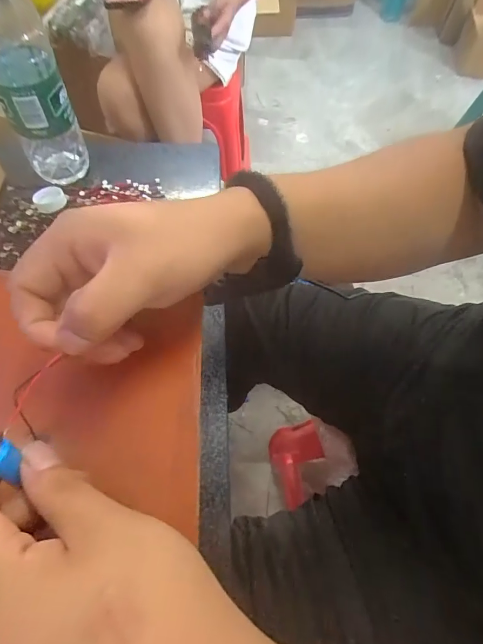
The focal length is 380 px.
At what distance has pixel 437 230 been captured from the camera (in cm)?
28.7

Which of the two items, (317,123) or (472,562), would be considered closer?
(472,562)

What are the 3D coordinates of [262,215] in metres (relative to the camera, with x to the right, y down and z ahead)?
(0.012, -0.061, 0.216)

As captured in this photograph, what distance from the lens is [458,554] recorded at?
14.26 inches

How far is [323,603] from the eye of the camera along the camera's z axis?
351 mm

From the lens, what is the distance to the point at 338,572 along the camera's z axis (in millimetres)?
368

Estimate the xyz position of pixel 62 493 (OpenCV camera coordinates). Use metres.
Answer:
(-0.078, 0.075, 0.163)

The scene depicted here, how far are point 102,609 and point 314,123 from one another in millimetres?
1664

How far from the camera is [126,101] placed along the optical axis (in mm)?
759

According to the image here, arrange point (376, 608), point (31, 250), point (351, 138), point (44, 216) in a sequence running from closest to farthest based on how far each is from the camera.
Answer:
1. point (31, 250)
2. point (376, 608)
3. point (44, 216)
4. point (351, 138)

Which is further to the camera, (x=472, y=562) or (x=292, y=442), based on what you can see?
(x=292, y=442)

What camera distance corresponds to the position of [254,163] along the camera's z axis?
1.367 metres

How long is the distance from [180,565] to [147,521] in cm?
2.2

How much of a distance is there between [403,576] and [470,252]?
0.310 meters

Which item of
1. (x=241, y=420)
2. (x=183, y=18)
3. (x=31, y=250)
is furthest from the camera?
(x=241, y=420)

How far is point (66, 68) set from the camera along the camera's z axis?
3.696 feet

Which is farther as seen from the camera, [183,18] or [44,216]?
[183,18]

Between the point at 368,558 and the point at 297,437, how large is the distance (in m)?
0.456

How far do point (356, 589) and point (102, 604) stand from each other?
320 millimetres

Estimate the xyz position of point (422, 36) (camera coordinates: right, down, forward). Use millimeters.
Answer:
(824, -1302, 1710)

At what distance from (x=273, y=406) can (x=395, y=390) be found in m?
0.619

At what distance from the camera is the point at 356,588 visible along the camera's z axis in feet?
1.178

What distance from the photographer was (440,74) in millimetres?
1684
